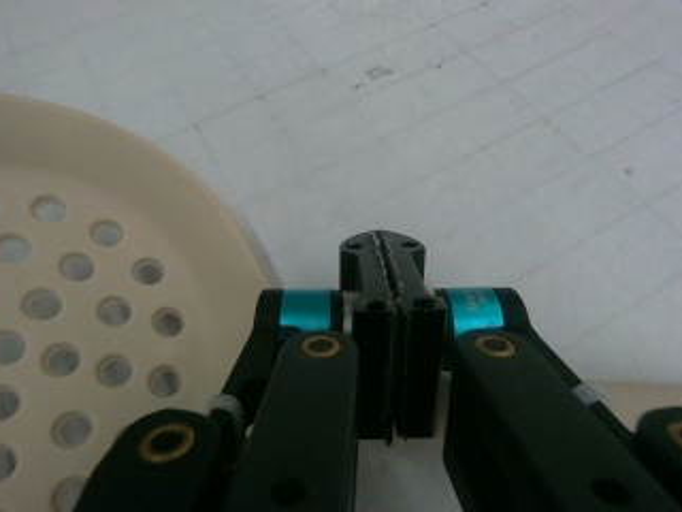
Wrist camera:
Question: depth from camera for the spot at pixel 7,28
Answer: ~19.1 centimetres

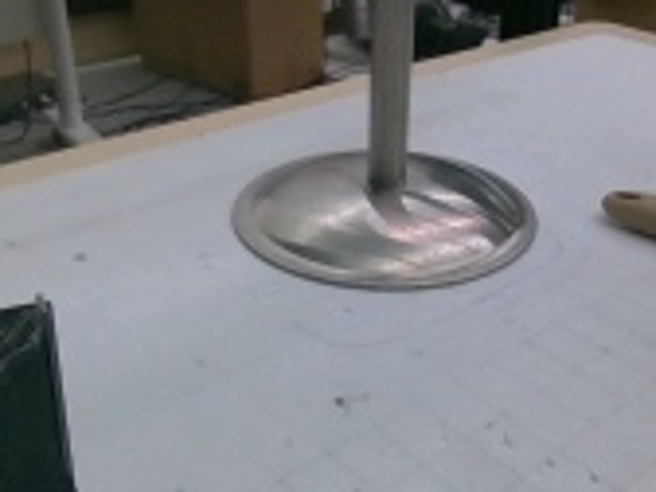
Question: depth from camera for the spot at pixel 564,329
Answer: ~33.4 centimetres

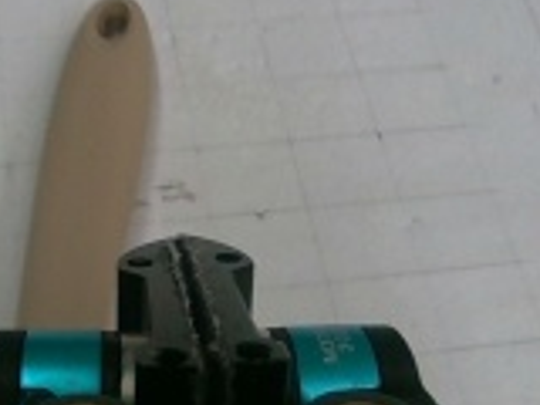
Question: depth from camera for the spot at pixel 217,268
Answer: ~9.8 centimetres

